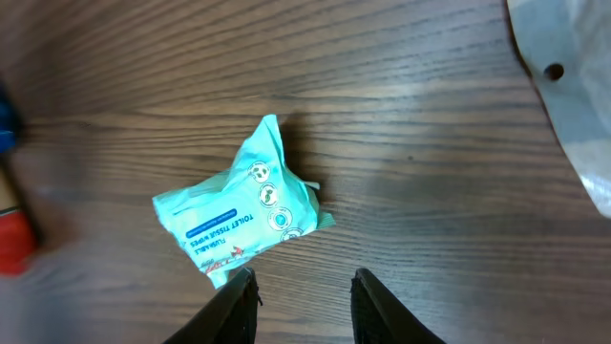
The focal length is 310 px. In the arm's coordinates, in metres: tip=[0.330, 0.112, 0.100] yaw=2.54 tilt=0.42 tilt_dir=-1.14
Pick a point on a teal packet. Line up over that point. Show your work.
Teal packet: at (249, 209)
Spot straight below the gripper: (366, 191)
Gap right in the image ≈ -0.063 m
Gap up in the image ≈ -0.008 m
Image right, in the arm's axes = (cos(yaw), sin(yaw)) = (cos(2.54), sin(2.54)) = (-0.824, 0.566)
Image up, in the arm's axes = (-sin(yaw), cos(yaw)) = (-0.566, -0.824)
Move = gap right × image right + gap up × image up = -0.063 × (-0.824, 0.566) + (-0.008) × (-0.566, -0.824) = (0.056, -0.029) m
Target = tip + move = (0.330, 0.112) + (0.056, -0.029) = (0.386, 0.083) m
Length of the move = √(0.056² + (-0.029)²) = 0.063 m
Lined up before the move (within 0.02 m)? 0.063 ≥ 0.02, so no
